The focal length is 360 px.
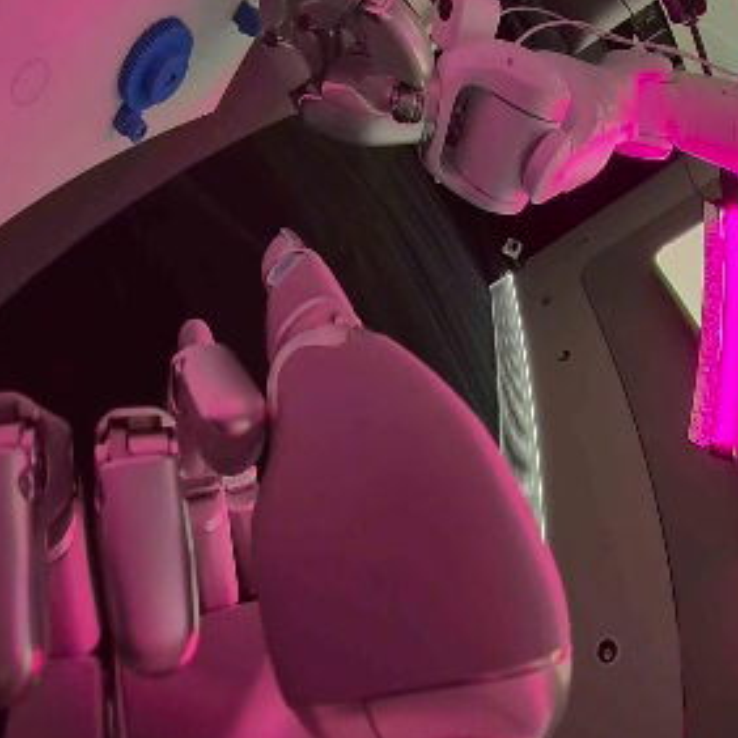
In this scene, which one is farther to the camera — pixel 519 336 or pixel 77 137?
pixel 519 336

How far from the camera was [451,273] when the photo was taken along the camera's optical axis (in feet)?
7.513

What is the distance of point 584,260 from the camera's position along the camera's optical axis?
2.459 metres

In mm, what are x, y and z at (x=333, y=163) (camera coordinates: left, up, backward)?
(131, 718, -1449)

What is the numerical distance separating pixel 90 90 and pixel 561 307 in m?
2.677

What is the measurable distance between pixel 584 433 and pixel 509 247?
1710 mm

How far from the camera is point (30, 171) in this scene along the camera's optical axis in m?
0.139

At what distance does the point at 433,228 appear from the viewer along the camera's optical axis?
231.5 centimetres

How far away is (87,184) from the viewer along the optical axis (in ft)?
0.749

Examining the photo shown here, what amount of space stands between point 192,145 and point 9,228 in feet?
0.869

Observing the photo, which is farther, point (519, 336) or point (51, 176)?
point (519, 336)

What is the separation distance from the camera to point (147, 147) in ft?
0.928

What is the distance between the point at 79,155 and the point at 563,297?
2.753m

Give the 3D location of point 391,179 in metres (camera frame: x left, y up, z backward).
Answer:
(-0.155, 0.892, -2.000)

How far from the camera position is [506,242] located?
298.0 centimetres

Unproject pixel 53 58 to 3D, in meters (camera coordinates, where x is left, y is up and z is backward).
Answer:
(0.150, 0.133, -0.105)

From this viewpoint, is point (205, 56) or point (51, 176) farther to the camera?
point (205, 56)

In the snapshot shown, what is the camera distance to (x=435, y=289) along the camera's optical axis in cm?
194.7

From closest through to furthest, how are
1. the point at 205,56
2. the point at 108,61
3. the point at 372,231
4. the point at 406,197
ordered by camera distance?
the point at 108,61, the point at 205,56, the point at 372,231, the point at 406,197

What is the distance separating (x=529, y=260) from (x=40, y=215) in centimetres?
331.1

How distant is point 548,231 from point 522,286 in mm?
567

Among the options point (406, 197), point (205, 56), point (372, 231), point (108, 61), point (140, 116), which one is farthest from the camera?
point (406, 197)

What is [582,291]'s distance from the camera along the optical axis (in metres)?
2.285
